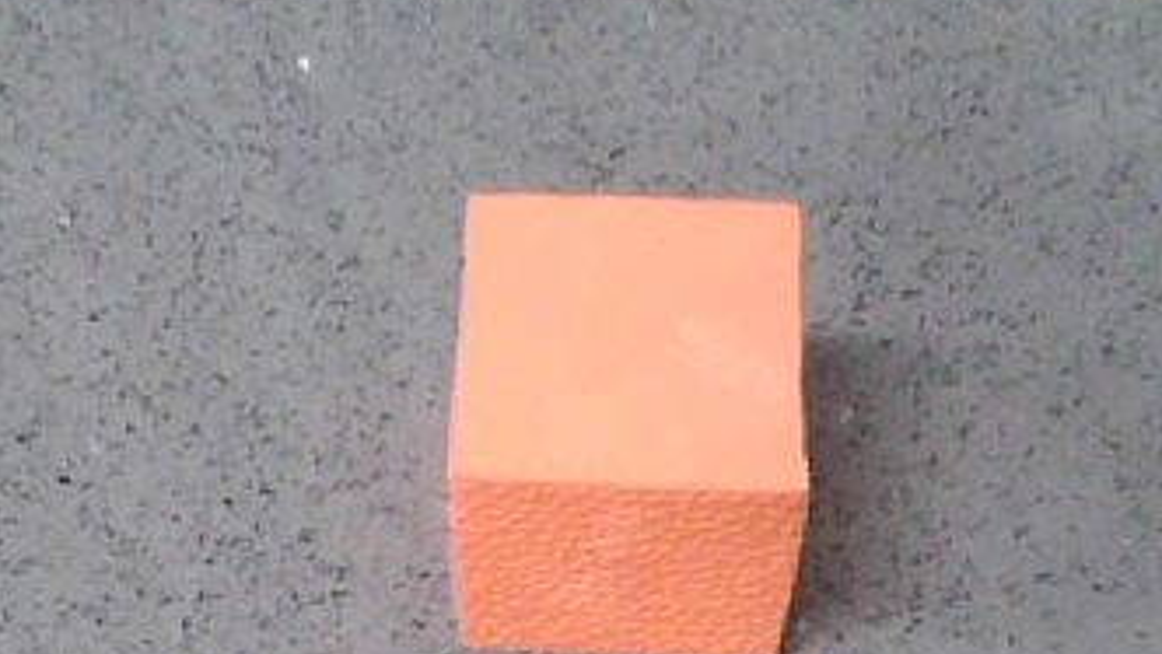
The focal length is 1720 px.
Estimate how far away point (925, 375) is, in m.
0.358
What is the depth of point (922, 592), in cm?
32.9
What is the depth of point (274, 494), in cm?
34.4
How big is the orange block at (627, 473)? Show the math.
Physical size ≈ 8.2 cm
Opposite edges: (623, 653), (635, 198)
Size in the image = √((635 - 623)² + (653 - 198)²) = 455 px
